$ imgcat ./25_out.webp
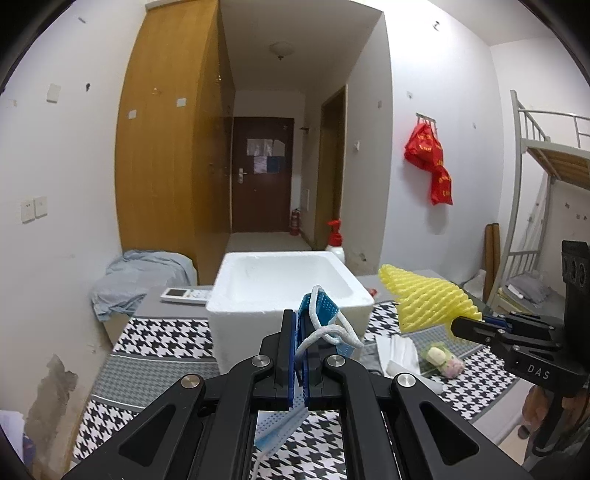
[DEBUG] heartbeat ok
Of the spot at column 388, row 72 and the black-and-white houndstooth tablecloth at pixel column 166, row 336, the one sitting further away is the spot at column 388, row 72.
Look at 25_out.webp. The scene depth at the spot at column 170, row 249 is 1.3 meters.
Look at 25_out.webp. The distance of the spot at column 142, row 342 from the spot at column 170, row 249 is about 1.2 meters.
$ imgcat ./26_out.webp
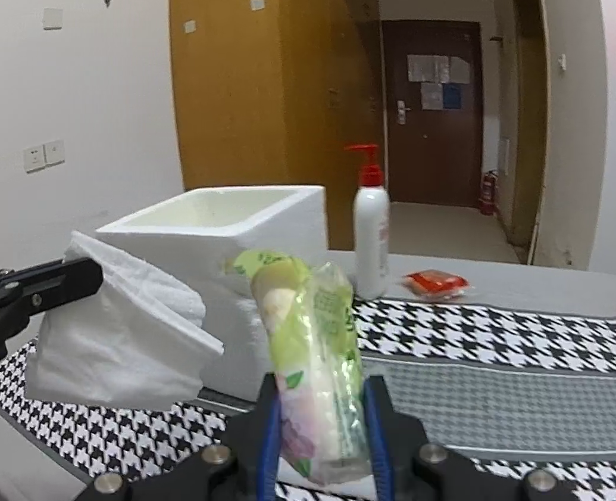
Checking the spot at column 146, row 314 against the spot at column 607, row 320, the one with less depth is the spot at column 146, row 314.
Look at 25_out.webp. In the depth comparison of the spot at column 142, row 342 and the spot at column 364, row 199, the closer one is the spot at column 142, row 342.
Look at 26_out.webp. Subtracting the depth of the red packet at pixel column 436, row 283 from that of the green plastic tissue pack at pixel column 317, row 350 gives -0.3 meters.
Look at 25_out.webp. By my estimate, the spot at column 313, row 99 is 2.8 meters from the camera.
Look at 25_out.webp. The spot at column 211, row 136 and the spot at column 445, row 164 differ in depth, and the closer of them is the spot at column 445, row 164.
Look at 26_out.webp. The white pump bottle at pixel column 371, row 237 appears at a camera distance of 0.4 meters.
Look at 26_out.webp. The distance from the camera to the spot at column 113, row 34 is 1.2 meters.
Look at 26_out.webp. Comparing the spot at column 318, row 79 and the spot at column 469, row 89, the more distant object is the spot at column 469, row 89.
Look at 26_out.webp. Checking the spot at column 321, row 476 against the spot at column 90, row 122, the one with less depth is the spot at column 321, row 476.
